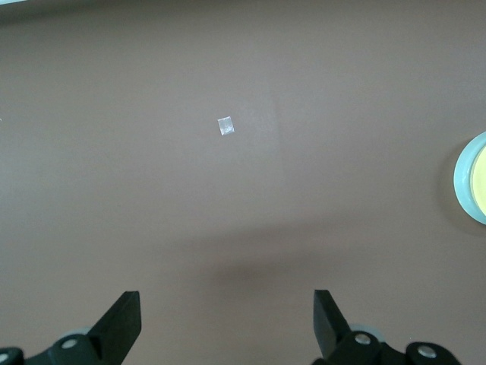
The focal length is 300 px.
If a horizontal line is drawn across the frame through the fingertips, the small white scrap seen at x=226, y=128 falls above it.
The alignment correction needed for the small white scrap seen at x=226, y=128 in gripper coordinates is 2.4 cm left and 13.2 cm up.
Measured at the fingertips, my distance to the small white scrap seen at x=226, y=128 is 40.8 cm.
